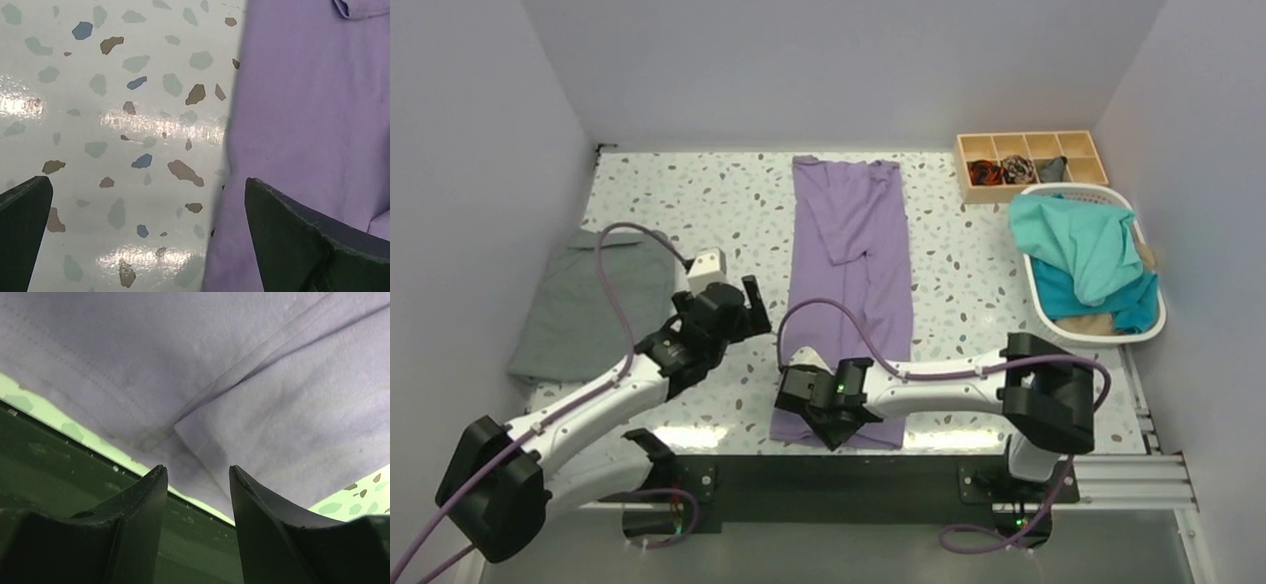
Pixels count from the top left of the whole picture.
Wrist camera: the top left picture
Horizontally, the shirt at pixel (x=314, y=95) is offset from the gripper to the right.
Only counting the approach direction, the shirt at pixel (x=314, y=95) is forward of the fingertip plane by 0.125 m.
